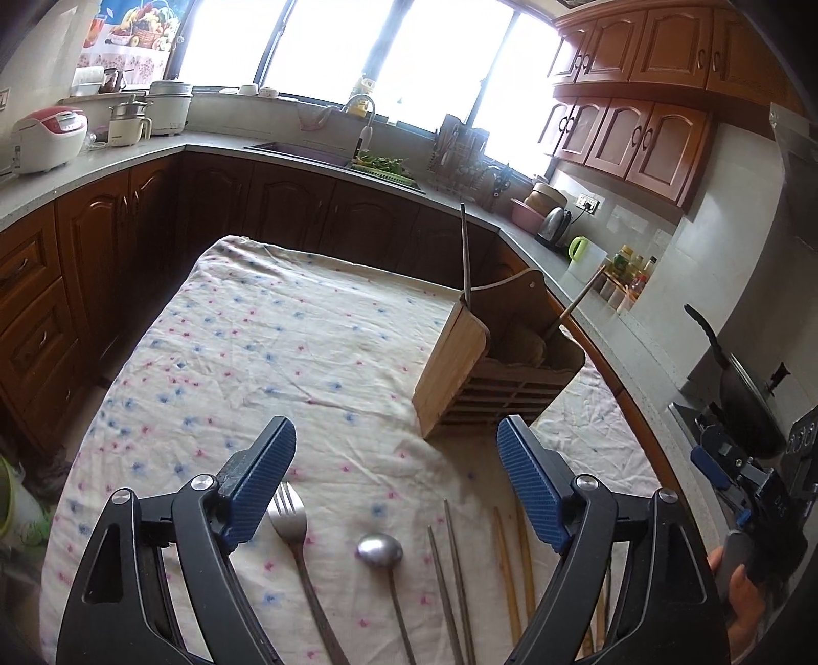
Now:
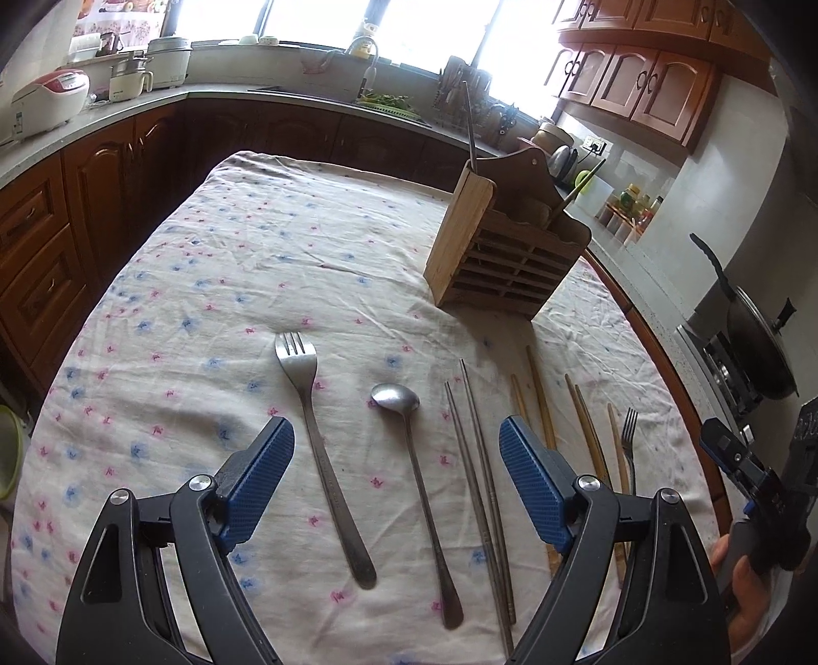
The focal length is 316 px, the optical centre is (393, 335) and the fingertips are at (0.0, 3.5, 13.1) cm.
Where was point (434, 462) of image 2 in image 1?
[415, 603]
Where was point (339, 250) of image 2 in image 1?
[326, 378]
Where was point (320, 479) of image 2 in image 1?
[314, 621]
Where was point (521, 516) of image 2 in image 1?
[491, 637]
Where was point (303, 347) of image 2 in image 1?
[292, 503]
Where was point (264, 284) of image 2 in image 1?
[251, 426]
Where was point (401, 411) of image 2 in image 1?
[386, 563]
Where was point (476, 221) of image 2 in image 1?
[466, 369]
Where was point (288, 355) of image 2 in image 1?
[279, 514]
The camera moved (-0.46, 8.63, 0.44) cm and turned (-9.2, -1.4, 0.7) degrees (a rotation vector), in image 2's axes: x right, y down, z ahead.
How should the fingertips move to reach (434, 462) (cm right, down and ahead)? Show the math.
Match in image 1: (415, 603)
Lens distortion: too large to triangulate
Depth: about 20.1 cm
Right of the camera: about 2.8 cm
Down from the camera: about 8.6 cm
From the fingertips = (right, down, depth) - fingertips = (2.8, 8.6, 20.1) - (0.0, 3.5, 13.1) = (2.8, 5.1, 7.0) cm
Between the fingers? no
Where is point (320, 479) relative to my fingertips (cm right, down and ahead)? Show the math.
Match in image 1: (314, 621)
Lens distortion: too large to triangulate
Depth: about 17.0 cm
Right of the camera: about -4.3 cm
Down from the camera: about 8.5 cm
From the fingertips = (right, down, depth) - fingertips = (-4.3, 8.5, 17.0) - (0.0, 3.5, 13.1) = (-4.3, 5.0, 3.9) cm
Between the fingers? no
